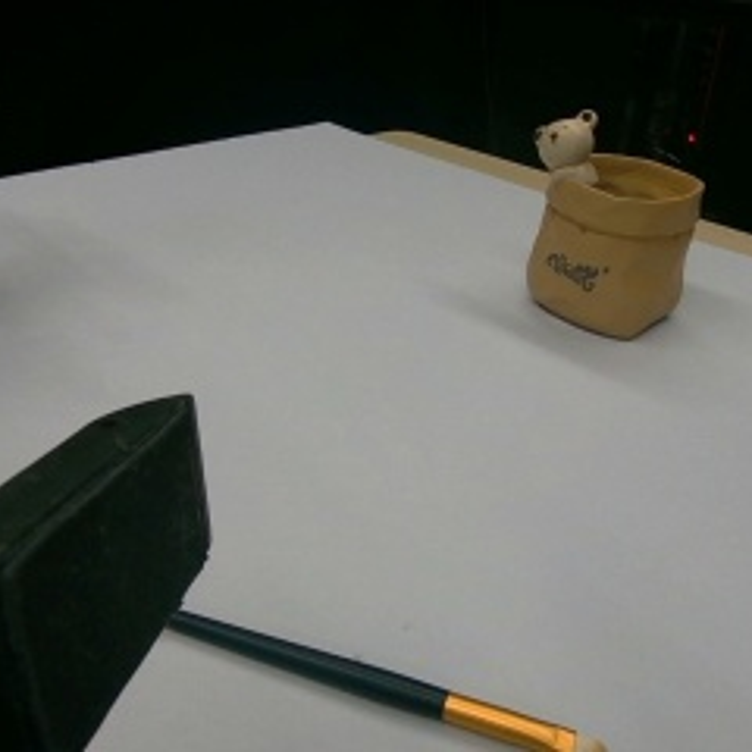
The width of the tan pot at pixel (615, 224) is 0.076 metres.
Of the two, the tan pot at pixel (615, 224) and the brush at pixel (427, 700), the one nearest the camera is the brush.
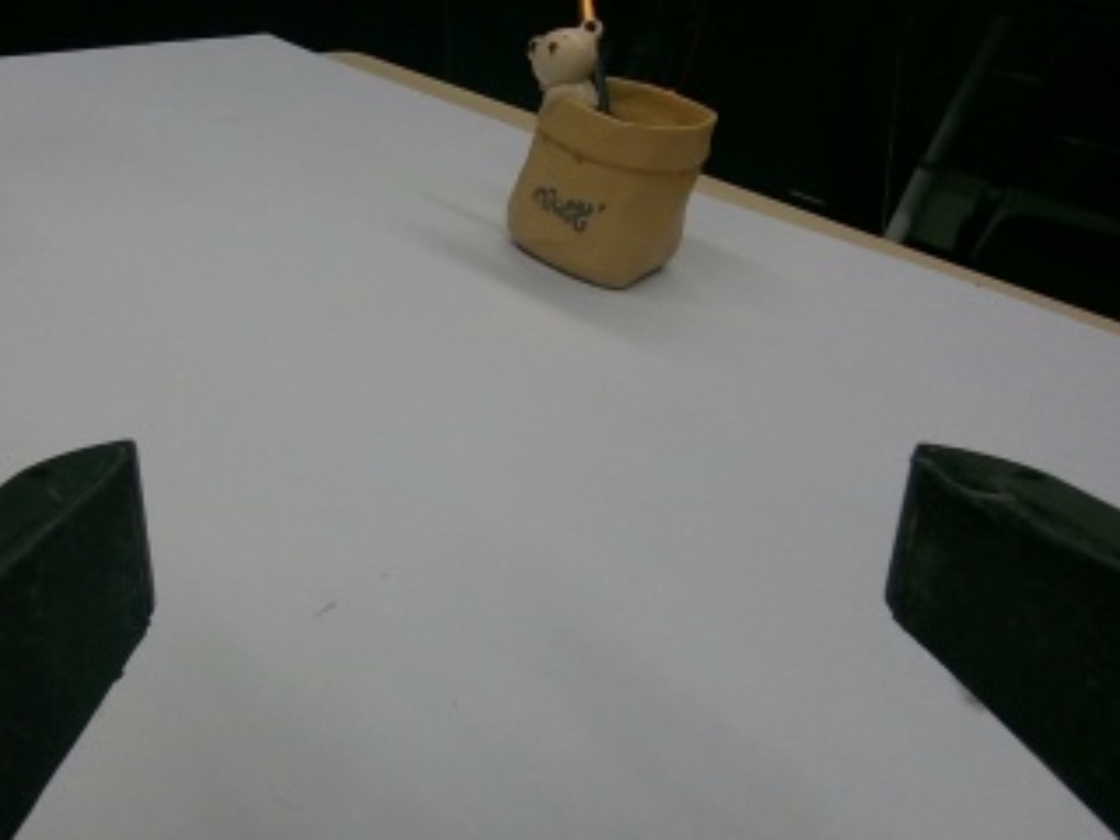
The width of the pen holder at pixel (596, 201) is 0.075 metres.
